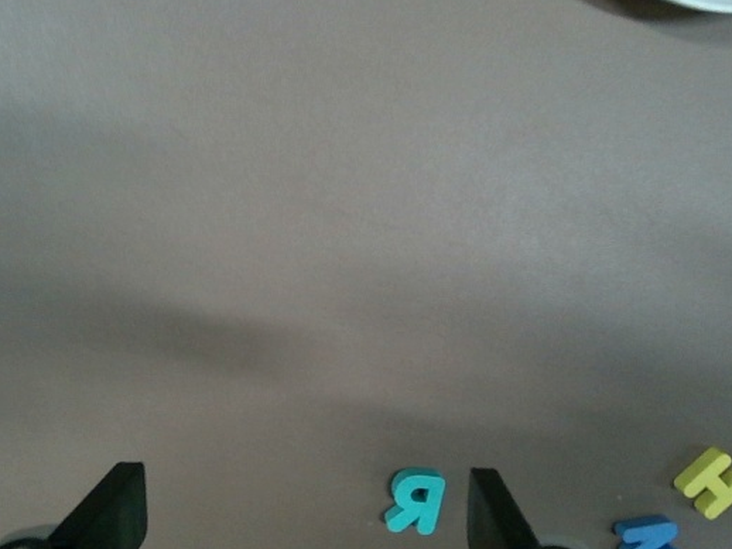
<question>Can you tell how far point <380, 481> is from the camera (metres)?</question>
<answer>0.283 m, roughly.</answer>
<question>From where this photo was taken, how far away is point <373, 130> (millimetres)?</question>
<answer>The camera is 249 mm from point <373, 130>.</answer>
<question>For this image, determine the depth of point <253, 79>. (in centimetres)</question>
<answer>23.7 cm or so.</answer>
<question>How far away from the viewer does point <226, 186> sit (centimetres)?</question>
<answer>The camera is 24.4 cm from point <226, 186>.</answer>
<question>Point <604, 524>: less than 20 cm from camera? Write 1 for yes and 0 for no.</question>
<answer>0</answer>
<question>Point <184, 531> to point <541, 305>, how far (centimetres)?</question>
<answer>Just about 21.5 cm.</answer>
